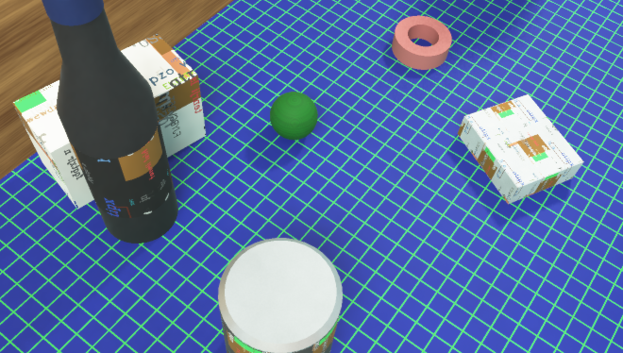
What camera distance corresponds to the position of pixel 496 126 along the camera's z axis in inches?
22.05

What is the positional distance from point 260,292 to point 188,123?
0.218 meters

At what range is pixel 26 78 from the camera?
93.9cm

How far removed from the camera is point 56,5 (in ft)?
1.068

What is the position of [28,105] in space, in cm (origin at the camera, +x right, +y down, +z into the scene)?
(-21.2, -5.3, 47.6)

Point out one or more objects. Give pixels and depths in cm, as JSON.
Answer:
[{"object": "can", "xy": [279, 316], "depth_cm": 36.0}, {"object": "ball", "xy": [294, 115], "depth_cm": 53.9}, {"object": "box", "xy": [518, 148], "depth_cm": 54.7}]

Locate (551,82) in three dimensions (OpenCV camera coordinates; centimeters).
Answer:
(24.4, -9.5, 63.4)

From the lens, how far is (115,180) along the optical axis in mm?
430

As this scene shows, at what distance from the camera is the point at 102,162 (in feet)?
1.354

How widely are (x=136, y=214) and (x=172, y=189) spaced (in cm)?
3.7

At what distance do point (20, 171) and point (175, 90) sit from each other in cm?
15.7

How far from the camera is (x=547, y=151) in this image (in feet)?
1.796

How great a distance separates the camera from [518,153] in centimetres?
54.4

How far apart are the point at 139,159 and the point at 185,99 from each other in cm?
10.7

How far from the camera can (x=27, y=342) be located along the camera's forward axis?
45.4cm
